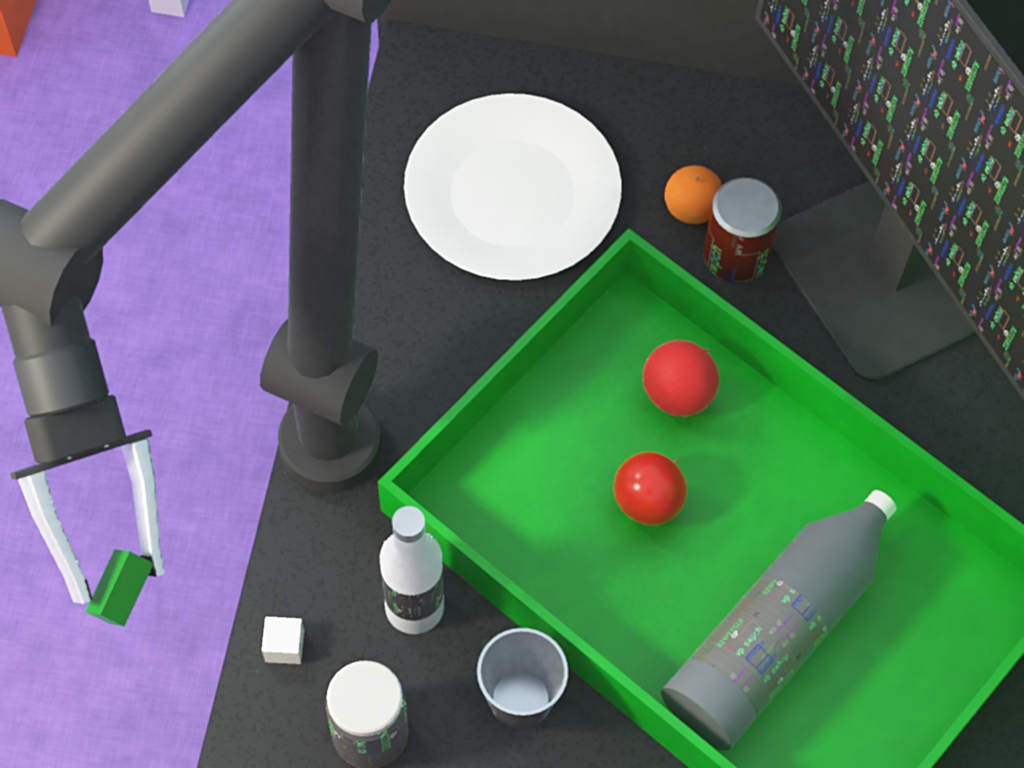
Straight-line distance, the spot at pixel column 537, row 721 to the jar at column 367, row 715? Roughly is fine.
About 19 centimetres apart.
Straight-line distance, the monitor at column 930, row 174 to the can at column 741, row 230? Roughly is fine.
About 23 centimetres apart.
Straight-line distance, the bottle at column 778, row 624 to the spot at pixel column 643, row 695? Roughly is fine.
About 15 centimetres apart.
Straight-line distance, the spot at pixel column 796, row 391 to the spot at pixel column 751, row 372? Roughly is fine.
About 6 centimetres apart.
